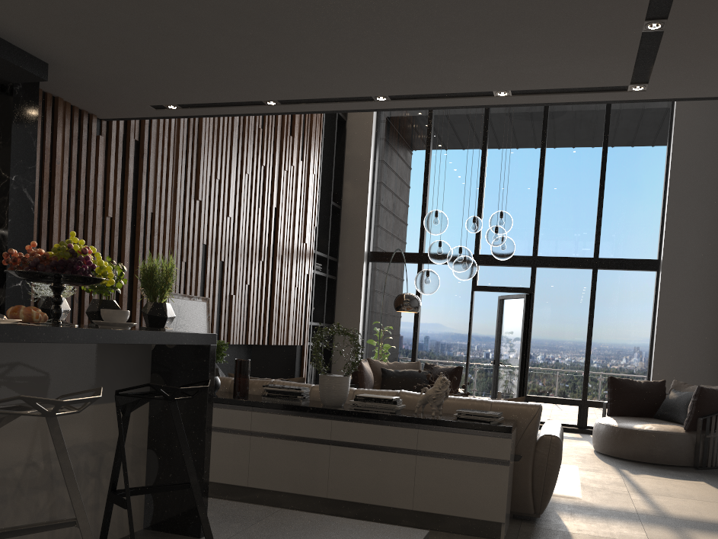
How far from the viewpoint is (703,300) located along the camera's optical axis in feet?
29.5

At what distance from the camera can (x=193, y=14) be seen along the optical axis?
339 centimetres

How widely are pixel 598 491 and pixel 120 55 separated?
15.6 ft

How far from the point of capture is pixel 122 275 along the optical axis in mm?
3031

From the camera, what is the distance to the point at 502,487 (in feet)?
12.7

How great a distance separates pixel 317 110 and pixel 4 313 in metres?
2.35

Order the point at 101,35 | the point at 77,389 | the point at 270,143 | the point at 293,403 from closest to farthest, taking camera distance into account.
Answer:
the point at 77,389, the point at 101,35, the point at 293,403, the point at 270,143

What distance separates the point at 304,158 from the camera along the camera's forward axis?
880 centimetres

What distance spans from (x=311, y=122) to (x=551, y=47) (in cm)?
583

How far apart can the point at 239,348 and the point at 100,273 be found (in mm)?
5590

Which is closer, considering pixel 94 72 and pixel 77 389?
pixel 77 389

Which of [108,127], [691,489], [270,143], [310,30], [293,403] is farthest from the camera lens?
[270,143]

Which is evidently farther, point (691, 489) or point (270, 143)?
point (270, 143)

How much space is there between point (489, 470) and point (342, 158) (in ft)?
24.7

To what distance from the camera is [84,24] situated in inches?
141

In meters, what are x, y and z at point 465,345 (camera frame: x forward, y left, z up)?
(10.15, -1.64, -1.16)

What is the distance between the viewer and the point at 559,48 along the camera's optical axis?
3443 millimetres

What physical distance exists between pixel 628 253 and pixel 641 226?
1.36 feet

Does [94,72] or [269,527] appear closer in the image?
[269,527]

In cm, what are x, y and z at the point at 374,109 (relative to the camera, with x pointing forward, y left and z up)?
(451, -11, 102)

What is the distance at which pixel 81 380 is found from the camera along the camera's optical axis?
8.40 ft

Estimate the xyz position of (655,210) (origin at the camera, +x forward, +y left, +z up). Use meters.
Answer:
(9.58, -4.19, 0.82)

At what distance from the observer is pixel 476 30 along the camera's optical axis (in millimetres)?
3329
